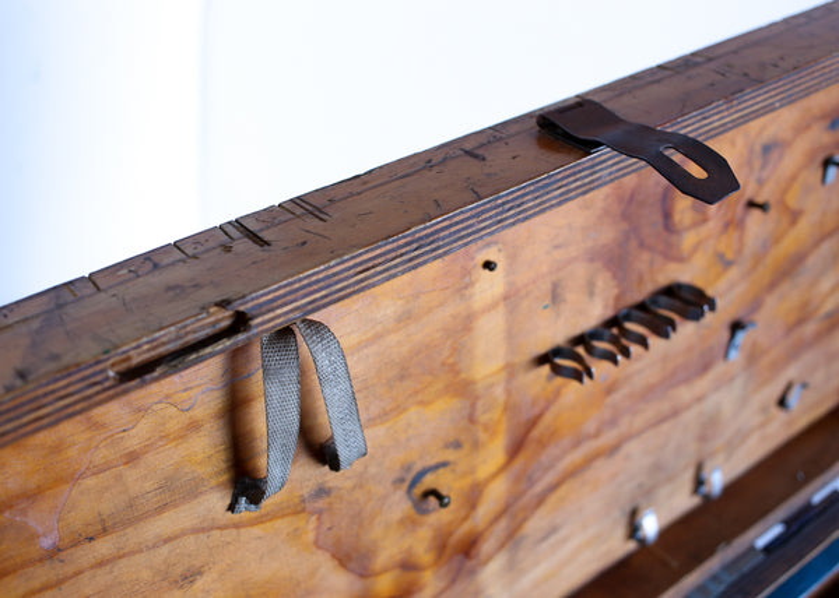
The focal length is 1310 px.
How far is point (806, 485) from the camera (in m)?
0.83
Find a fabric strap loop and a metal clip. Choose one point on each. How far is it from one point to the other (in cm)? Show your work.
Fabric strap loop: pixel (291, 408), depth ~ 52.6 cm
Metal clip: pixel (642, 147), depth ~ 57.0 cm
Gap across the image ~ 18.4 cm
Depth gap = 57.0 - 52.6 = 4.4 cm
Total distance = sqrt(gap across the image**2 + depth gap**2) = sqrt(18.4**2 + 4.4**2) = 18.9 cm
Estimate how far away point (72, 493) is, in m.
0.50
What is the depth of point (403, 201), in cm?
55.0
